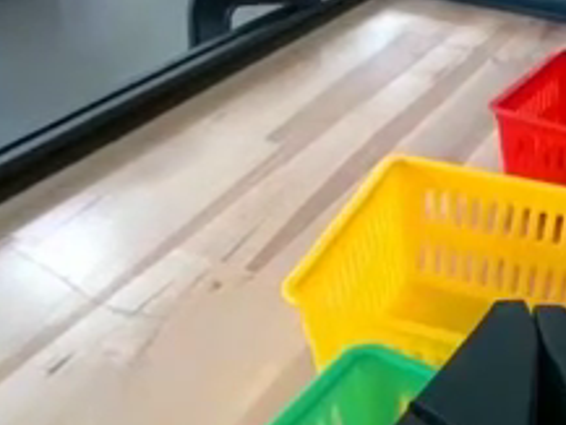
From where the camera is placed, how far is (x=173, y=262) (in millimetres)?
407

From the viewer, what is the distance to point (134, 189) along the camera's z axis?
0.468 meters

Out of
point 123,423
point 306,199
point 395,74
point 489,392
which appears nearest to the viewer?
point 489,392

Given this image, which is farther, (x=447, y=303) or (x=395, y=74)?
(x=395, y=74)

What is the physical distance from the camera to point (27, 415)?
32.4cm

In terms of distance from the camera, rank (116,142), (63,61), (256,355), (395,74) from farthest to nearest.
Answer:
(63,61) > (395,74) > (116,142) > (256,355)

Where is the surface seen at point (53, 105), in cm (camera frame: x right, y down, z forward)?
(-65.0, -31.4, 264.7)

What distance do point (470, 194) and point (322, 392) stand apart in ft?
0.446

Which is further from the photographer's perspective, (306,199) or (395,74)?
(395,74)

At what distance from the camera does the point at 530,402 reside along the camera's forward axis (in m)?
0.076

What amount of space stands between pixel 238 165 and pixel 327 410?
0.258m

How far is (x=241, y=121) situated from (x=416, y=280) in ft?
0.696

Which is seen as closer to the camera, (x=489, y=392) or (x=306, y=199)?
(x=489, y=392)

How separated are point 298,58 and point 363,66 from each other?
50 mm

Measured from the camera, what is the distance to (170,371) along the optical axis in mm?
340

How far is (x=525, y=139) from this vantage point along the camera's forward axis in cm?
40.7

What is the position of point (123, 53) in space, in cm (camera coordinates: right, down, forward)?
(-52.2, -54.5, 304.7)

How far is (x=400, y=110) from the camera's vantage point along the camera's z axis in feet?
1.807

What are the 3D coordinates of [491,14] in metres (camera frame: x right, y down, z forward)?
(0.186, -0.177, 0.733)

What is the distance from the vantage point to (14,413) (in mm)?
325

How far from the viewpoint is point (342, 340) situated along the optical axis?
287mm

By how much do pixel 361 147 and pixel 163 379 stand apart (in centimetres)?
21.7

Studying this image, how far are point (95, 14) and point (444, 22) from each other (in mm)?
2884
